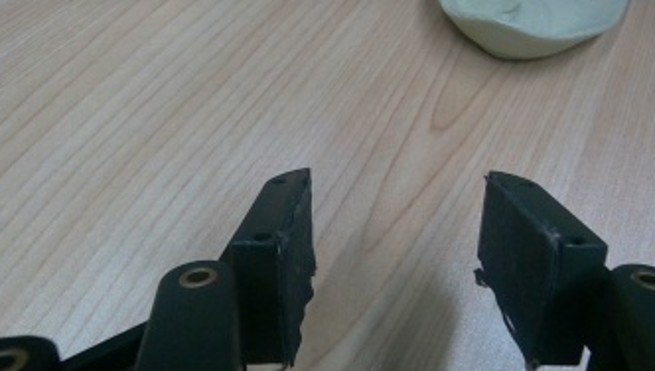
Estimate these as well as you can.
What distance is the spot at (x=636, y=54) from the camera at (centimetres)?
about 16.2 cm
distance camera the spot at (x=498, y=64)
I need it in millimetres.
about 159 mm
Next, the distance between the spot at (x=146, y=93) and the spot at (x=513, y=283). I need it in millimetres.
about 132 mm
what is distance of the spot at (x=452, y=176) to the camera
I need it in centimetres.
about 13.5 cm
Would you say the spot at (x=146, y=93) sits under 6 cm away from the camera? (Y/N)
N
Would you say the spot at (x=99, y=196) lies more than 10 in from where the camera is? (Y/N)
N
